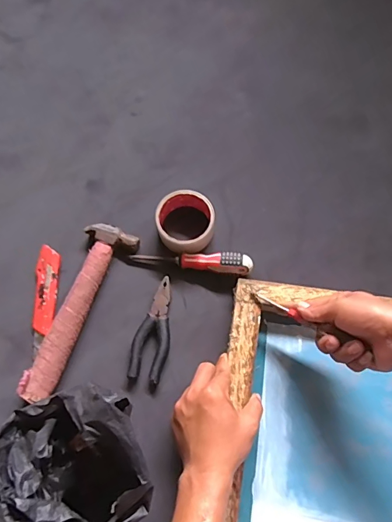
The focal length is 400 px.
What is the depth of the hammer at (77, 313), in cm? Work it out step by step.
Edges: (120, 229), (20, 397)
Actual span parallel to the image plane ≈ 28.1 cm
Apparent span = sqrt((120 - 20)^2 + (397 - 229)^2) = 196 px
Distance from the camera = focal length * actual span / apparent span = 400 * 28.1 / 196 = 57.3 cm
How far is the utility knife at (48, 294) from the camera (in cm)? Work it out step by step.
Edges: (46, 244), (34, 357)
Actual span parallel to the image plane ≈ 16.5 cm
Apparent span = sqrt((46 - 34)^2 + (357 - 244)^2) = 114 px
Distance from the camera = focal length * actual span / apparent span = 400 * 16.5 / 114 = 57.9 cm
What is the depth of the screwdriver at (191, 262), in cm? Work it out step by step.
Edges: (129, 255), (251, 270)
Actual span parallel to the image plane ≈ 18.3 cm
Apparent span = sqrt((251 - 129)^2 + (270 - 255)^2) = 123 px
Distance from the camera = focal length * actual span / apparent span = 400 * 18.3 / 123 = 59.5 cm
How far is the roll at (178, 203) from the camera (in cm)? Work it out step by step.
Edges: (184, 189), (184, 253)
Actual span parallel to the image plane ≈ 9.7 cm
Apparent span = 253 - 189 = 64 px
Distance from the camera = focal length * actual span / apparent span = 400 * 9.7 / 64 = 60.6 cm
